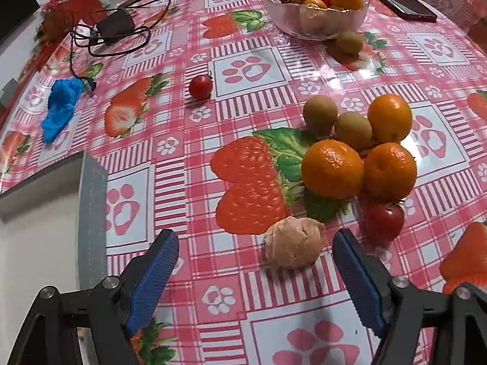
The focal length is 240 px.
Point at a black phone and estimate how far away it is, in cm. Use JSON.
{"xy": [403, 3], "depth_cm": 26.6}
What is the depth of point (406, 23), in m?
0.248
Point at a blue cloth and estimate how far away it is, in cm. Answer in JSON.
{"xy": [66, 90], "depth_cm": 24.3}
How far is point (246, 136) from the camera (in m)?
0.184
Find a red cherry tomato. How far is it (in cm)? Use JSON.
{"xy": [200, 88], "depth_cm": 20.2}
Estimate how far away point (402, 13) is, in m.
0.253
